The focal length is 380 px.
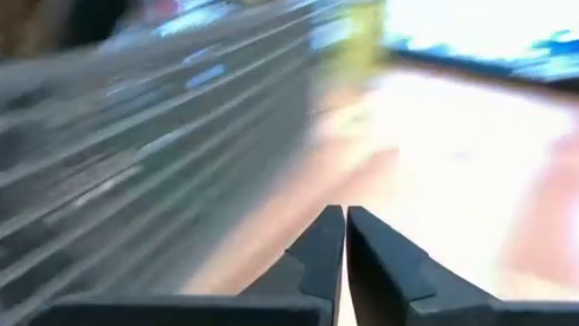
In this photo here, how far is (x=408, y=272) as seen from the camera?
2.62 inches

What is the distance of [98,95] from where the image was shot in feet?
0.448

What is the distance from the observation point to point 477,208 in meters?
0.281

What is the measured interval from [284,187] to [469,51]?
0.481 m

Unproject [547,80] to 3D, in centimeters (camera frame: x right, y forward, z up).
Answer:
(37.5, 53.2, 11.9)

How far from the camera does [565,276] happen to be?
0.720 ft

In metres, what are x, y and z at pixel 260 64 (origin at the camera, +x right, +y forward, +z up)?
(-0.018, 0.243, 0.062)

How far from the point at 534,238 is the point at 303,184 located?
17.0cm

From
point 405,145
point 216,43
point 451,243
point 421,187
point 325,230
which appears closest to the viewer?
point 325,230

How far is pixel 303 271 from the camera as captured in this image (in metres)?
0.067

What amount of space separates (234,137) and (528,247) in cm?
20.3

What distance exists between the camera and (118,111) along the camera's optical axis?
14.6 cm

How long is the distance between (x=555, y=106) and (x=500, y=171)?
0.741ft

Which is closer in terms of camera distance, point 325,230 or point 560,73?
point 325,230

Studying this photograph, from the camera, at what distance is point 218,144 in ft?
0.711

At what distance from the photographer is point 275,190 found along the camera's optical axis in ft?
0.991

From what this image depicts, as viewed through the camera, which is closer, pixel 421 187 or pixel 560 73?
pixel 421 187
